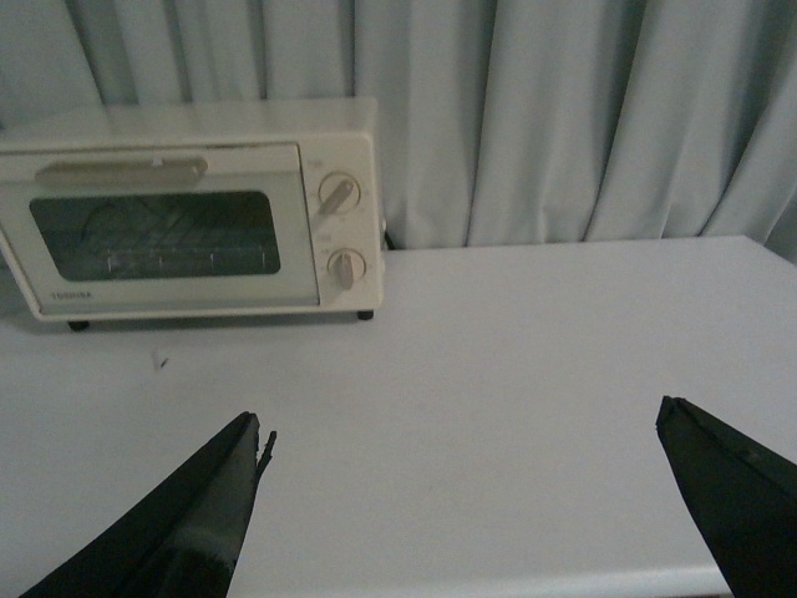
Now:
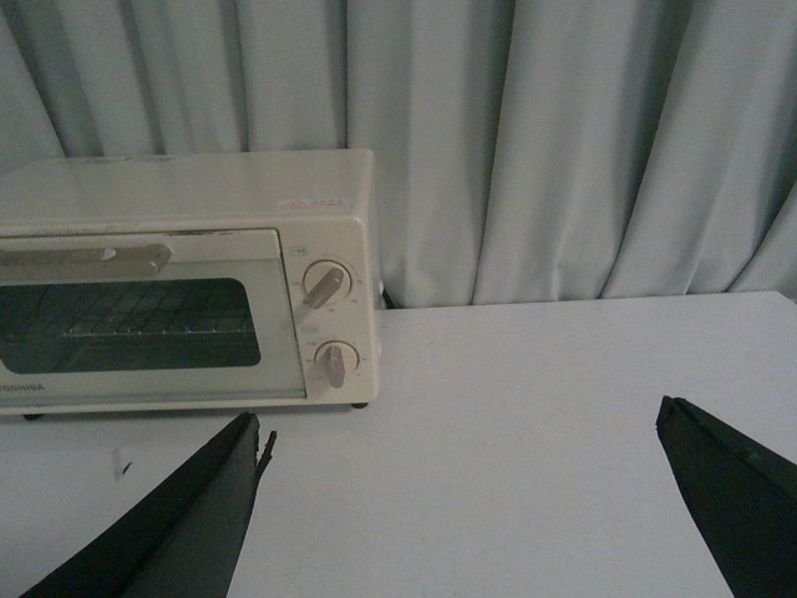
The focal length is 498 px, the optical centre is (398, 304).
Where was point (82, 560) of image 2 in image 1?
on the gripper
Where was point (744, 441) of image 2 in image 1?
on the gripper
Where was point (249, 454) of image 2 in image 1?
on the gripper
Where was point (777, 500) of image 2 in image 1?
on the gripper
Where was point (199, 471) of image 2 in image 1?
on the gripper
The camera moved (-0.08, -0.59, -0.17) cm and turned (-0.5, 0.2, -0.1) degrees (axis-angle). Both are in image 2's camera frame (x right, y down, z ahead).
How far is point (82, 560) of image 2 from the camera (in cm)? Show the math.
Match in image 1: it moves with the camera, so can't triangulate
Estimated depth ≈ 6.4 cm
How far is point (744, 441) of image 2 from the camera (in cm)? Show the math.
Match in image 1: it moves with the camera, so can't triangulate
Estimated depth ≈ 8.2 cm
